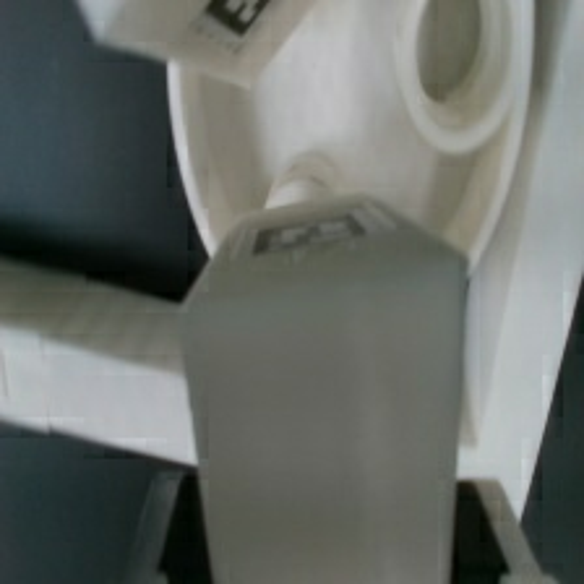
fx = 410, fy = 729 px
What distance is the surface at (155, 264) from the camera at (inches)? Return JSON.
Answer: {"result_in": 6.6}
What distance is the seat at (314, 118) from the camera at (inches)? Return JSON.
Answer: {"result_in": 5.5}
What distance is the open socket at (460, 66) from the camera at (inches)? Return JSON.
Answer: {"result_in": 5.3}
What distance is the surface at (512, 69) from the camera at (inches)? Return JSON.
Answer: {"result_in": 4.5}
What distance is the surface at (311, 29) from the camera at (inches)? Return JSON.
Answer: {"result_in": 5.3}
What distance is the surface at (131, 327) from the camera at (inches)? Return JSON.
Answer: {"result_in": 6.1}
Estimate how far from the lens the surface at (504, 366) is. (Unit: inches) Return JSON.
Answer: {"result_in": 5.2}
